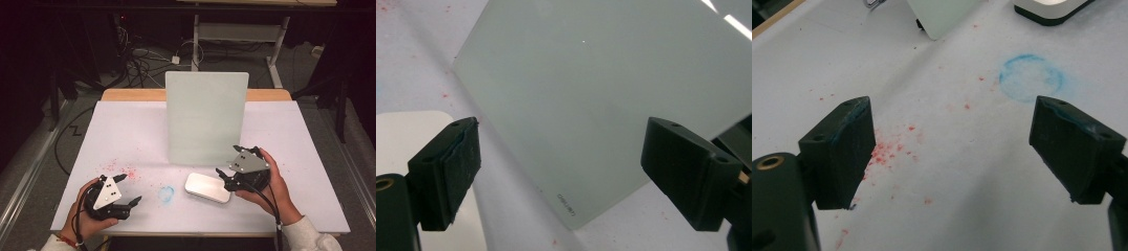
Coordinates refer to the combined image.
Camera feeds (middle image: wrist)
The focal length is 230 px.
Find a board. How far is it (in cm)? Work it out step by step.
Pixel: (614, 93)
Endpoints: (483, 113), (750, 113)
Apparent span = 750 - 483 = 267 px
Real span ≈ 20.9 cm
Distance = focal length × real span / apparent span = 230 × 20.9 / 267 = 18.0 cm
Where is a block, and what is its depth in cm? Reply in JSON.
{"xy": [399, 140], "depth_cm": 17.3}
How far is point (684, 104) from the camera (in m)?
0.145
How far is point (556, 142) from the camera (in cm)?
19.8
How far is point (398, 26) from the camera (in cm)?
26.4
